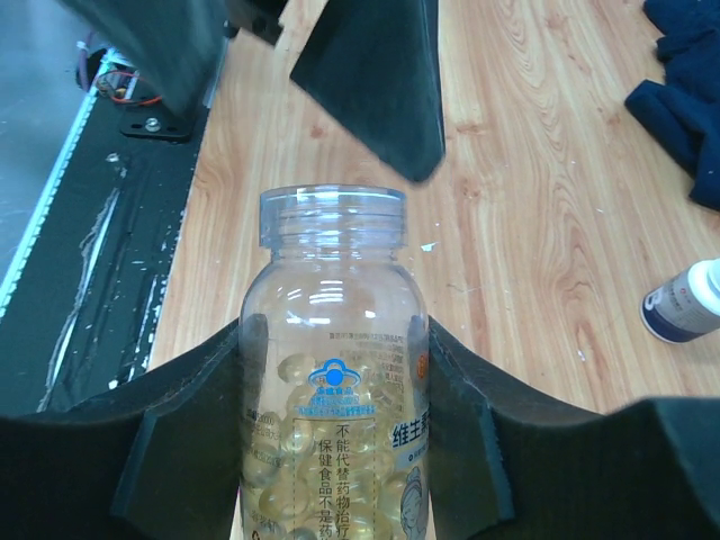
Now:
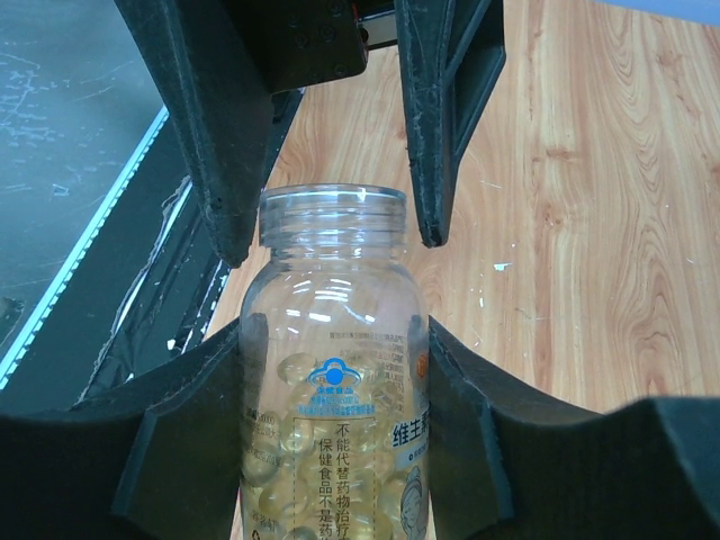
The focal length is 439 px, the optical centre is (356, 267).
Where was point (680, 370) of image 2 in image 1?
[603, 314]
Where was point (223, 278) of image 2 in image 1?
[156, 308]
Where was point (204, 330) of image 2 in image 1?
[145, 364]
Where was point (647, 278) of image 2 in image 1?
[564, 233]
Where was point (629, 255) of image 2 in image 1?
[545, 215]
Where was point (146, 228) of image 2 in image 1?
[68, 273]
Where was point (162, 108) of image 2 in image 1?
[64, 145]
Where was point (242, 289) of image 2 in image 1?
[178, 316]
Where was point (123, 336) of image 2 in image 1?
[61, 388]
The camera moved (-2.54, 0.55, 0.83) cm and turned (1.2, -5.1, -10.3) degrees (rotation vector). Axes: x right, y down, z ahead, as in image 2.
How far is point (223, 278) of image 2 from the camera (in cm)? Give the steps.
In image 1: (156, 308)
Lens distortion: small
With the camera's turn undone = (156, 308) rotated by (-1.2, 5.1, 10.3) degrees = (196, 284)
Disparity in x = 196 − 223 = -27 px
Pixels from centre = 196 − 356 = -160 px
Depth = (focal length × move right − pixels from centre × move ahead) / disparity = (439 × (-2.54) − (-160) × 0.83) / (-27) = (-1115.06 − (-132.8)) / (-27) = -982.26 / (-27) = 36.4 cm
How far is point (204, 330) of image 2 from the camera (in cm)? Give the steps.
In image 1: (145, 364)
Lens distortion: small
With the camera's turn undone = (145, 364) rotated by (-1.2, 5.1, 10.3) degrees = (176, 335)
Disparity in x = 176 − 204 = -28 px
Pixels from centre = 176 − 356 = -180 px
Depth = (focal length × move right − pixels from centre × move ahead) / disparity = (439 × (-2.54) − (-180) × 0.83) / (-28) = (-1115.06 − (-149.4)) / (-28) = -965.66 / (-28) = 34.5 cm
